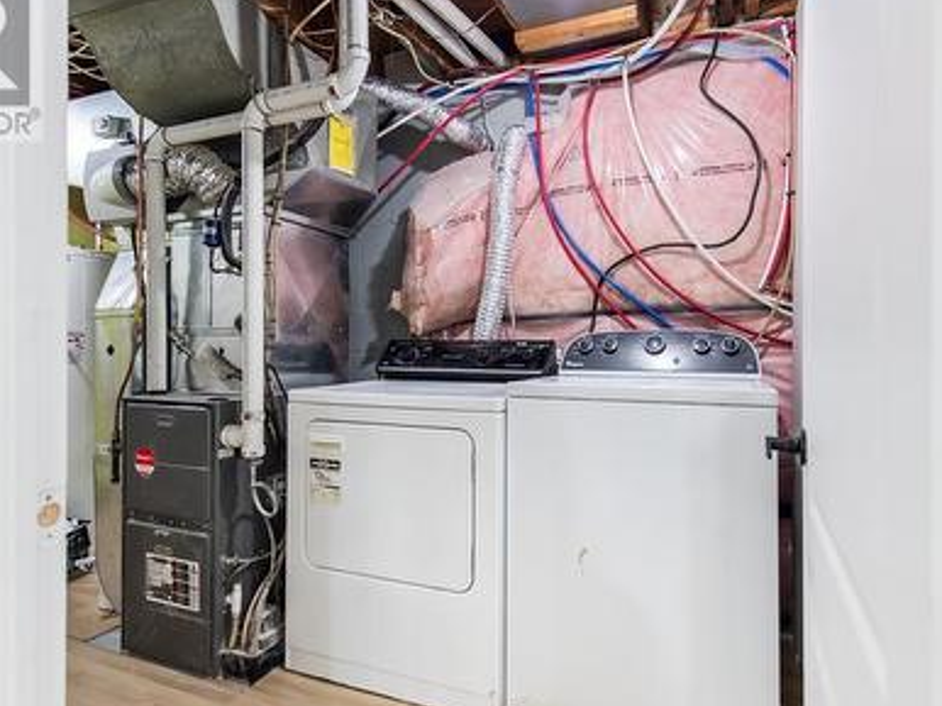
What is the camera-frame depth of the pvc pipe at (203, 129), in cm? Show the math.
Edges: (164, 138), (241, 122)
Real size across the line of sight: about 29.3 cm
Size in pixels = sqrt((241 - 164)^2 + (138 - 122)^2) = 79 px
Focal length: about 580 px
Depth = focal length * real size / size in pixels = 580 * 29.3 / 79 = 215.1 cm
